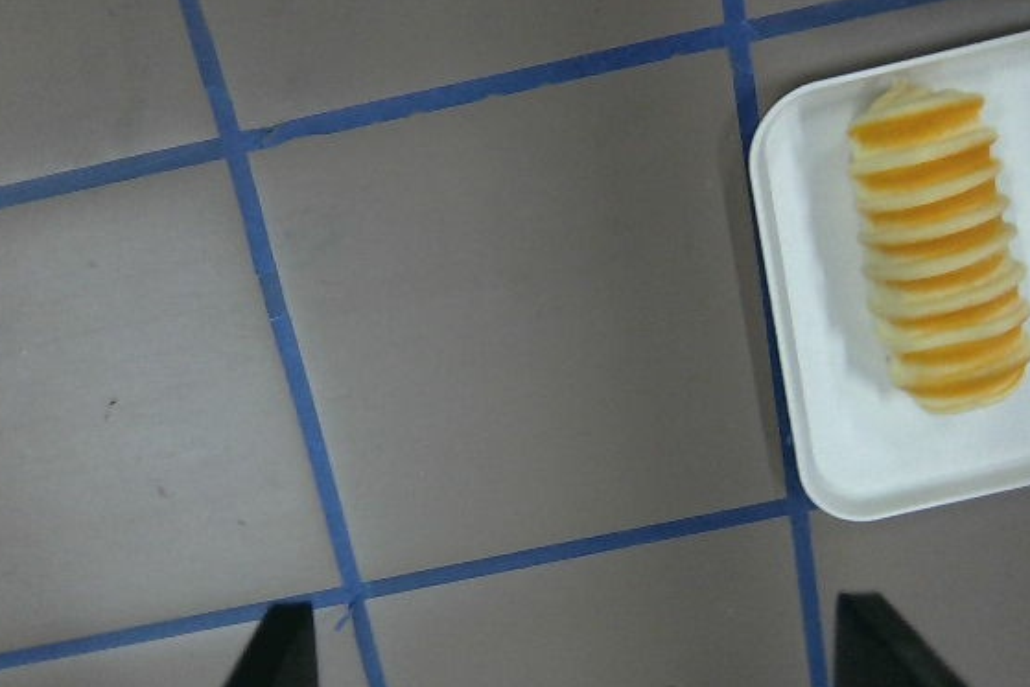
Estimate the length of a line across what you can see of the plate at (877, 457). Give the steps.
Actual size ≈ 22.3 cm
Edges: (914, 59), (985, 492)
Size in the image = sqrt((985 - 914)^2 + (492 - 59)^2) = 439 px
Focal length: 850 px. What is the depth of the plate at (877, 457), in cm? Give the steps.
Depth = focal length * actual size / size in the image = 850 * 22.3 / 439 = 43.2 cm
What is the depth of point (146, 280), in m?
0.41
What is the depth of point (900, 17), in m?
0.39
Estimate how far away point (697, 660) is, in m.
0.47
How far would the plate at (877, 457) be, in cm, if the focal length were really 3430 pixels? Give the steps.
Depth = focal length * actual size / size in the image = 3430 * 22.3 / 439 = 174.2 cm
